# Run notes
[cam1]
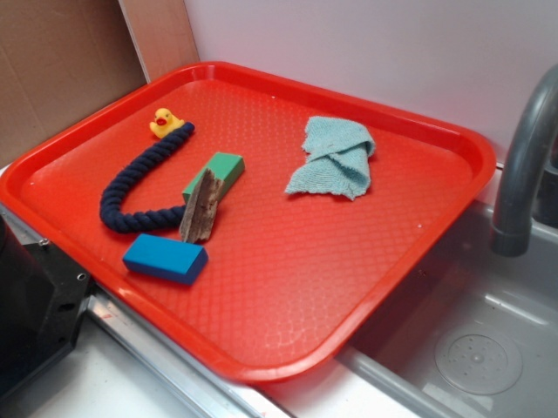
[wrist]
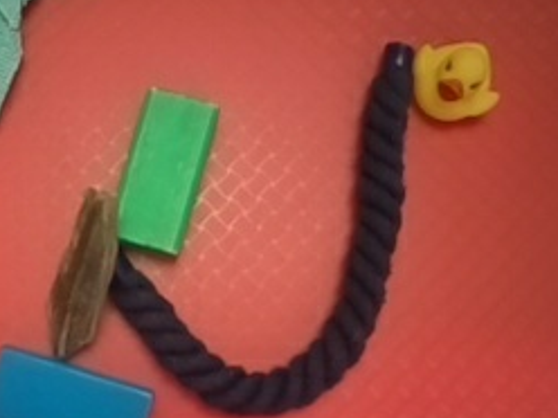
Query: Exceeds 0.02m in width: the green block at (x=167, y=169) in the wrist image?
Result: yes
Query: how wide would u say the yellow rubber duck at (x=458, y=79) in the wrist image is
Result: 0.030m
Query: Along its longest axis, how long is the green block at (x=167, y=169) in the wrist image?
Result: 0.062m
